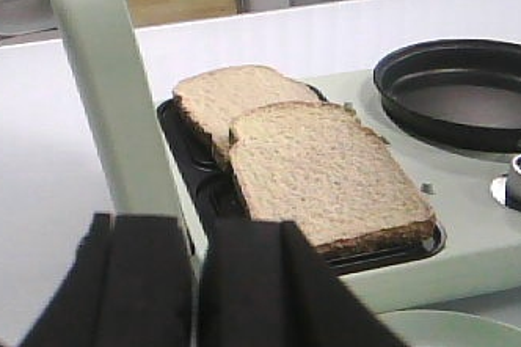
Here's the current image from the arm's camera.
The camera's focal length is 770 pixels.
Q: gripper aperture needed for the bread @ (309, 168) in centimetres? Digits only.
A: 10.3
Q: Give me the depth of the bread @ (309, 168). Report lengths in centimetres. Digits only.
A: 48.8
